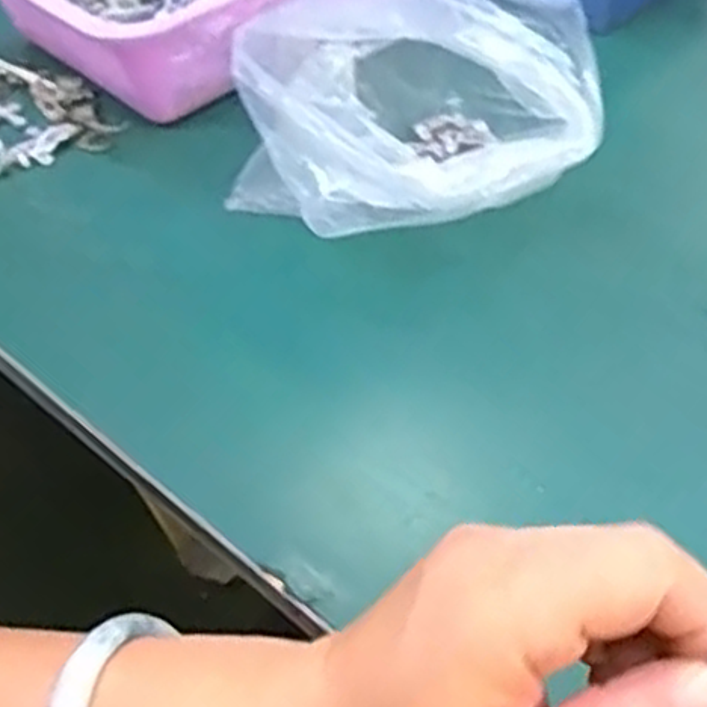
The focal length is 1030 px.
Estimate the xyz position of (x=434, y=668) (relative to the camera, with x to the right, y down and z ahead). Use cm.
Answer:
(1.7, 6.8, 21.9)

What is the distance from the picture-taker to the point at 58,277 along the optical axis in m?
0.573

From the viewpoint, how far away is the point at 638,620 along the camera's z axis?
219mm

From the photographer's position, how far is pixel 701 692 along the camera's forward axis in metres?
0.218

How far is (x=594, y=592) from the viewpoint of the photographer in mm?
216

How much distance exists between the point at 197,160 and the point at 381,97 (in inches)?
4.39

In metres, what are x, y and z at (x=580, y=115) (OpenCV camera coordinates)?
(0.112, -0.117, 0.509)

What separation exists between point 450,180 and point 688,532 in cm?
19.5

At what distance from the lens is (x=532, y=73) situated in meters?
0.518

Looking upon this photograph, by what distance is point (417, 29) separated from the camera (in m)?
0.540

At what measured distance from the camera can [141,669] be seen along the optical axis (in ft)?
0.874

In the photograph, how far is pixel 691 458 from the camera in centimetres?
44.4

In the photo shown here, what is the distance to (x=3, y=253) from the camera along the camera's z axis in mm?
576

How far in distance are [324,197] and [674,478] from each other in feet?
0.682

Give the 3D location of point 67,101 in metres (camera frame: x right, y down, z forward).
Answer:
(-0.176, -0.154, 0.643)
